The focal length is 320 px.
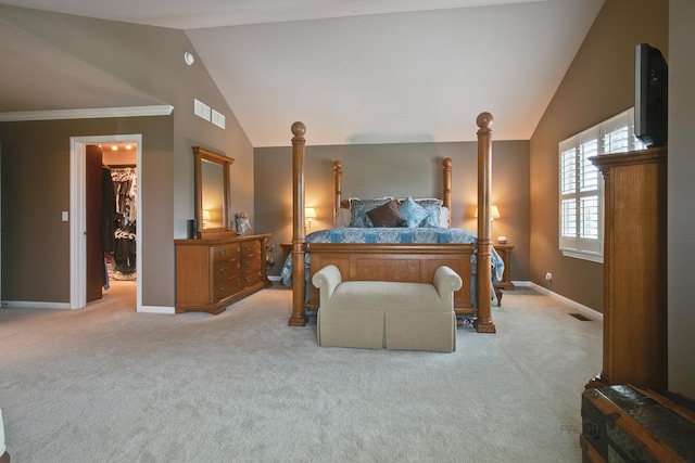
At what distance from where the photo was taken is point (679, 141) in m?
1.42

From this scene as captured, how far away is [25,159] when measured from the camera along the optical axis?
3.93m

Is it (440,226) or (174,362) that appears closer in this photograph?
(174,362)

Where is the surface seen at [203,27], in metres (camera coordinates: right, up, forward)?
(-1.65, 2.34, 3.72)

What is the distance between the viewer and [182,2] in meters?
2.78

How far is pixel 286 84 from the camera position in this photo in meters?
4.48

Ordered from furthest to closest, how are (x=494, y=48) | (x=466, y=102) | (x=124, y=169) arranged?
(x=124, y=169) > (x=466, y=102) > (x=494, y=48)

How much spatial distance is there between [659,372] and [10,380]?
12.1 ft

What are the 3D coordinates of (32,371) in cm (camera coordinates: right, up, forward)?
(-216, -96, 223)

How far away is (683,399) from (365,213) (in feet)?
12.2

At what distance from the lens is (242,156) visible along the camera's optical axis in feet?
17.5

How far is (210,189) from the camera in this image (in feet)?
14.1

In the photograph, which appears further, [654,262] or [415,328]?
[415,328]

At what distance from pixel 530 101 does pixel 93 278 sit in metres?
6.30

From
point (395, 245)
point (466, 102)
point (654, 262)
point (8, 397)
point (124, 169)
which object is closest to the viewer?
point (654, 262)

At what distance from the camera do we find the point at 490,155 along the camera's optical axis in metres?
3.00

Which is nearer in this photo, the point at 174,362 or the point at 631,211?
the point at 631,211

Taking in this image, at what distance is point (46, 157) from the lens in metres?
3.90

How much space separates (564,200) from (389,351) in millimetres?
3142

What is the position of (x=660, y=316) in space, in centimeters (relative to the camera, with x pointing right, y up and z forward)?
(145, -39, 151)

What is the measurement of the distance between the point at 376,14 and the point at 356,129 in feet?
6.02

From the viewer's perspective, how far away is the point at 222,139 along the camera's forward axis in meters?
4.69

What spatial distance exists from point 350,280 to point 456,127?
10.7 feet
